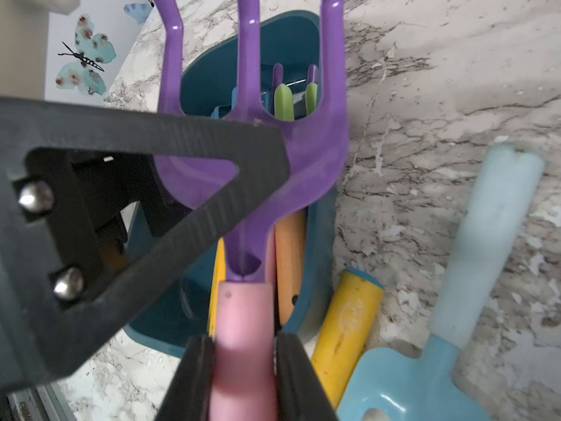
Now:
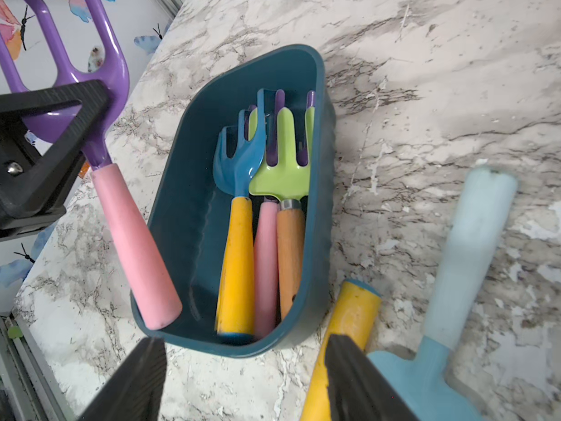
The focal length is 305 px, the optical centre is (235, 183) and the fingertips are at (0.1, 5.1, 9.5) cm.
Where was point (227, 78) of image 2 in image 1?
[222, 49]
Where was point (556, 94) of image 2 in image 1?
out of view
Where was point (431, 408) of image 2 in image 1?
[436, 410]
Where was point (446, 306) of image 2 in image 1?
[457, 302]
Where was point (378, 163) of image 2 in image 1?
[383, 140]
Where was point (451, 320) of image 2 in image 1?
[462, 318]
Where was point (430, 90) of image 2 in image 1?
[445, 57]
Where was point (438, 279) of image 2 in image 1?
[449, 271]
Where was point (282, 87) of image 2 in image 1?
[280, 60]
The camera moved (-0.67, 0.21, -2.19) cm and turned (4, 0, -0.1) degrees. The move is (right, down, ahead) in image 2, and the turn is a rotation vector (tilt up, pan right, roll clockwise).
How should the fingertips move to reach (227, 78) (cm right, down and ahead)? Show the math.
Same point in image 1: (222, 49)
Lens distortion: small
With the camera's turn undone = (222, 49) rotated by (-4, 0, 0.1) degrees = (223, 74)
Parallax in x = 223 - 227 = -4 px, too small to triangulate
Estimated depth ≈ 31.5 cm
Right of the camera ≈ -0.8 cm
Down from the camera ≈ -10.1 cm
Offset = (right, down, depth) - fingertips = (-0.8, -10.1, 31.5) - (0.1, 5.1, 9.5) = (-0.9, -15.2, 22.0) cm
Between the fingers? no
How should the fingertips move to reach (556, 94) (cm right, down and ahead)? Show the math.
Same point in image 1: out of view, so can't triangulate
Estimated depth ≈ 19.9 cm
Right of the camera ≈ 21.0 cm
Down from the camera ≈ -5.4 cm
Offset = (right, down, depth) - fingertips = (21.0, -5.4, 19.9) - (0.1, 5.1, 9.5) = (20.9, -10.5, 10.4) cm
Between the fingers? no
